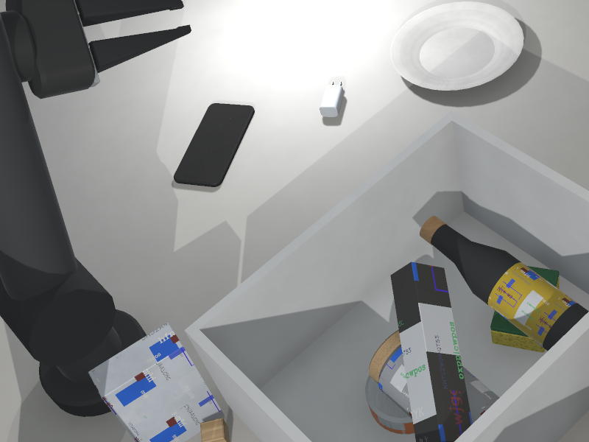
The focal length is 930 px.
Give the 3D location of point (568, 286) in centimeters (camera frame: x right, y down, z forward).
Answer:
(32.2, 7.7, 109.8)

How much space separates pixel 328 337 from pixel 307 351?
30mm

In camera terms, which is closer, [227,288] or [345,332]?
[345,332]

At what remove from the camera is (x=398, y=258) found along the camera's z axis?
1.157 m

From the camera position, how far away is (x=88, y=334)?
1.048m

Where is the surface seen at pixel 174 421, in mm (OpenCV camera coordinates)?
(-135, 226, 1052)

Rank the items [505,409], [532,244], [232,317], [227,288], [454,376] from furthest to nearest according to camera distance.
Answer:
[227,288] → [532,244] → [232,317] → [454,376] → [505,409]

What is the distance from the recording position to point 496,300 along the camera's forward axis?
1.012 metres

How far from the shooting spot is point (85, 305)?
3.351ft

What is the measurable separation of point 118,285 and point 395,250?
382 millimetres

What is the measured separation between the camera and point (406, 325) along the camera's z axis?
946mm

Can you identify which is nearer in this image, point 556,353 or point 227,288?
point 556,353

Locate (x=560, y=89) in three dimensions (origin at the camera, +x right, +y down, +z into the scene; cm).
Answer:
(37.1, -18.3, 130.2)

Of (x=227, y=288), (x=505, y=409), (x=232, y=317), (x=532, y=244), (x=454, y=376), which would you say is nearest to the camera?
(x=505, y=409)

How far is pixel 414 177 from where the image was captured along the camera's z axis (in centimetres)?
108.6

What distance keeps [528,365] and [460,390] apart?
16.6 cm

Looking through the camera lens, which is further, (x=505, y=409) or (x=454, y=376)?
(x=454, y=376)

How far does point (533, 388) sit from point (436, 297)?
0.142 meters

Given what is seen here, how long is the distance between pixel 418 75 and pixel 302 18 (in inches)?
10.35

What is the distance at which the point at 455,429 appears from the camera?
34.98 inches

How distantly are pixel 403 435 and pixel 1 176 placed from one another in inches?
19.90

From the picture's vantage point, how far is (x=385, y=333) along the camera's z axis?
1114mm

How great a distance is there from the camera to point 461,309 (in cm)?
111.1
